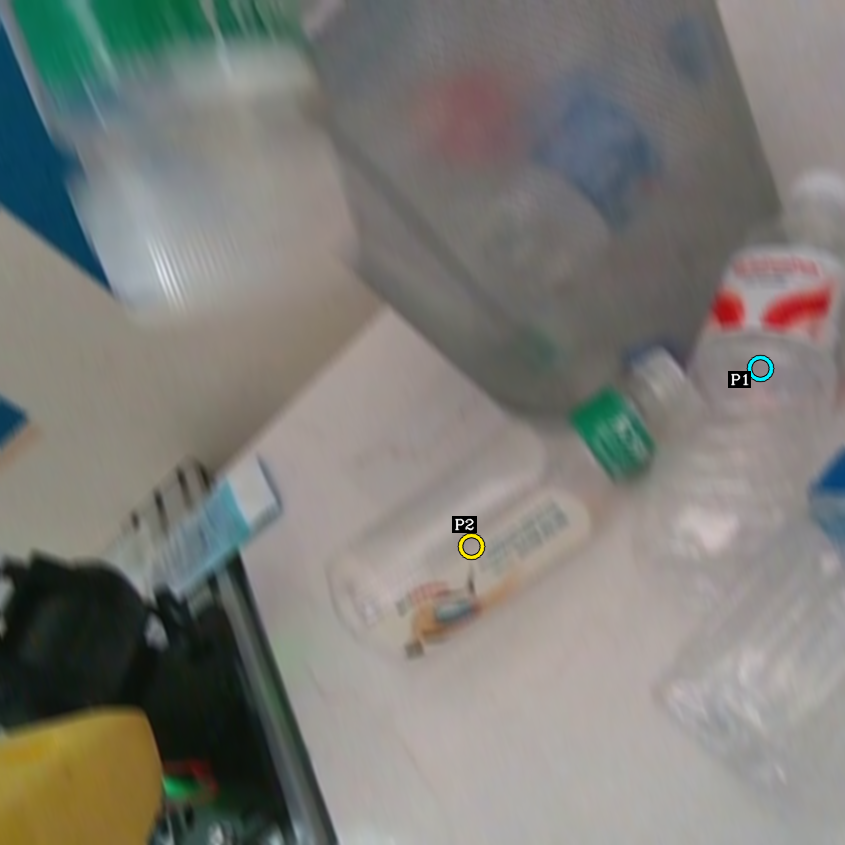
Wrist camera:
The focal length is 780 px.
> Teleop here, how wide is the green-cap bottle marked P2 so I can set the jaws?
6.9 cm
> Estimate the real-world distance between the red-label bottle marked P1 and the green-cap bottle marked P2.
15.5 cm
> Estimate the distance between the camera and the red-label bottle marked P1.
33.3 cm
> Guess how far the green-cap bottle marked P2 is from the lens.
37.2 cm
